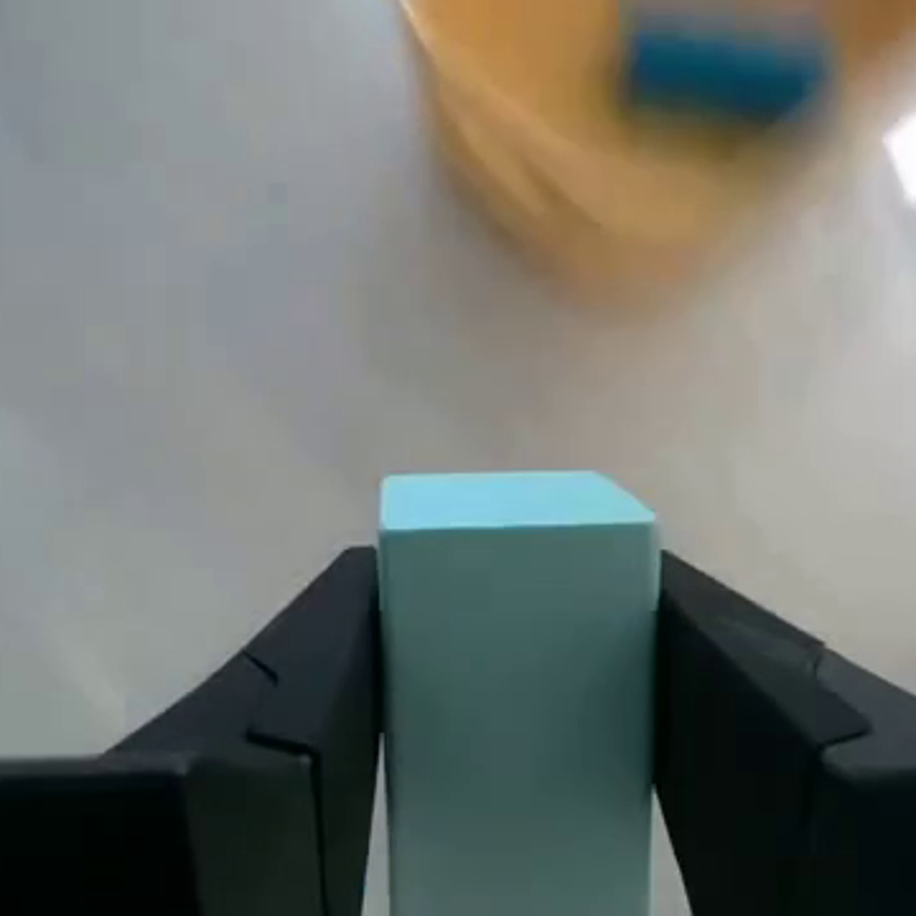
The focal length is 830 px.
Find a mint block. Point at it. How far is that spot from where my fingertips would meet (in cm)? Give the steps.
Where the fingertips would meet: pixel (526, 594), depth ≈ 10.9 cm
Mint block: pixel (517, 634), depth ≈ 8.3 cm
Forward = object depth - fingertip depth = 8.3 - 10.9 = -2.6 cm
Right of the fingertips ≈ -0.3 cm
Down from the fingertips ≈ 0.0 cm
Straight-line distance = √(forward² + right² + down²) = √((-2.6)² + (-0.3)² + 0.0²) = 2.6 cm
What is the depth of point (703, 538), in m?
0.220
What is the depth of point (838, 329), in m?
0.242
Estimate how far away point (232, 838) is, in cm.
4.6
